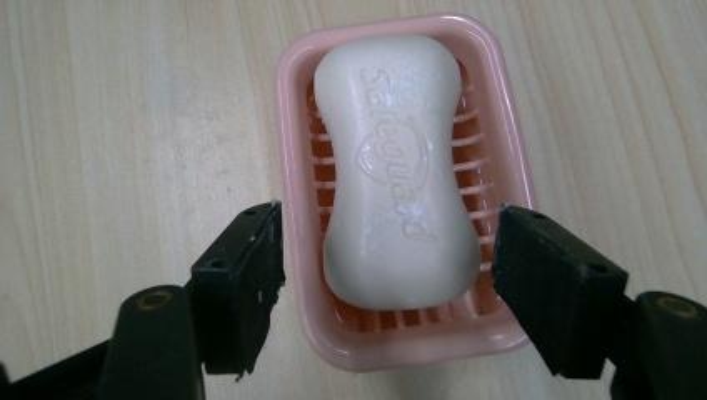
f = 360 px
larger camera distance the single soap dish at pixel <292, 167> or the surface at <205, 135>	the surface at <205, 135>
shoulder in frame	no
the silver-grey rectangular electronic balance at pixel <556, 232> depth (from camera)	silver-grey rectangular electronic balance not visible
